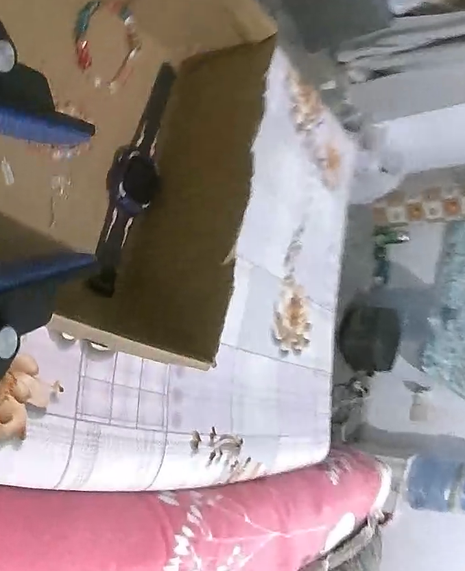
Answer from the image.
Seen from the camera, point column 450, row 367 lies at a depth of 184.2 centimeters.
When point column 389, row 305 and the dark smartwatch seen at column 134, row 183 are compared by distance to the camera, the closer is the dark smartwatch seen at column 134, row 183.
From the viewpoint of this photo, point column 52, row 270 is 9.7 centimeters away.
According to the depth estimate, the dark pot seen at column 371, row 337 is 169.6 centimeters from the camera.
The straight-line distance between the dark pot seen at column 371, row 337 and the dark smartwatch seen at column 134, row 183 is 154.3 centimeters.
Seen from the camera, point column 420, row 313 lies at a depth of 189.8 centimeters.
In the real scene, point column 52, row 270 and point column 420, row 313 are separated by 204.0 centimeters, point to point.
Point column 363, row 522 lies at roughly 70.9 centimeters from the camera.
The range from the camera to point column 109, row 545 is 29.9 centimeters.
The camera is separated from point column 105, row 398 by 32.7 centimeters.
